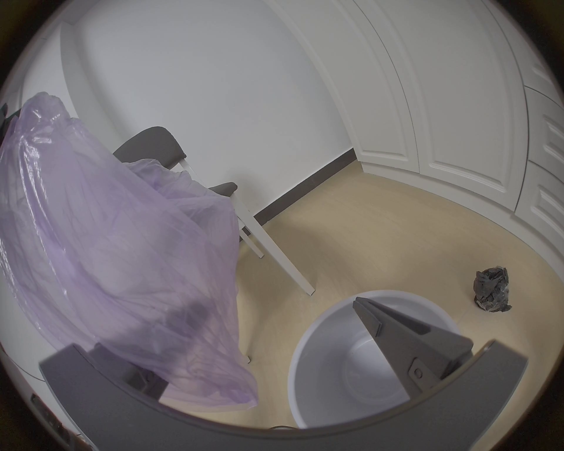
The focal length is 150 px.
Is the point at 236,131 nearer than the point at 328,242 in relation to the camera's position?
No

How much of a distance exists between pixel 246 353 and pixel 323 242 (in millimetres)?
529

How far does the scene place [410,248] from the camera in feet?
1.32

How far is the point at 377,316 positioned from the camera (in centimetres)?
6.6

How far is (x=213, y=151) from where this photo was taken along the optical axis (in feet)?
2.48

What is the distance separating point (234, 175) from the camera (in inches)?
33.41

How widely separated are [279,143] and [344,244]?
674 mm

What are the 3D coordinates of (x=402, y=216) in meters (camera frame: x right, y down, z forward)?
(0.471, -0.038, 0.496)

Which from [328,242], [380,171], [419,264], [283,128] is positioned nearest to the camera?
[419,264]

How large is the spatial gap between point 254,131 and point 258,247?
0.67 metres

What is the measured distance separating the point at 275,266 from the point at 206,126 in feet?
2.70

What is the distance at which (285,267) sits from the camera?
403mm

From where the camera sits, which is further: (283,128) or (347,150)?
(347,150)

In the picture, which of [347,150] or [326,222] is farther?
[347,150]

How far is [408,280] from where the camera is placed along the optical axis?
0.34 metres

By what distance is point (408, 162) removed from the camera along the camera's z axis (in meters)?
0.49

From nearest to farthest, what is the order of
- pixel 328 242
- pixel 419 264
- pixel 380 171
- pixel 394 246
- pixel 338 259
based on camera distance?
pixel 419 264 → pixel 394 246 → pixel 338 259 → pixel 328 242 → pixel 380 171

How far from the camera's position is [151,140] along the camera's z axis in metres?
0.41

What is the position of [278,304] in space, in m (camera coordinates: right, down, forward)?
(-0.011, 0.292, 0.530)

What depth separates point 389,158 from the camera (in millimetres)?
573

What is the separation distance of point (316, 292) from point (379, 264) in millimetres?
231

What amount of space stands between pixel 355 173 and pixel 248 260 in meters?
0.85

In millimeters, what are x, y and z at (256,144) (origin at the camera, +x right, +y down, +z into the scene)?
(-149, -467, 805)
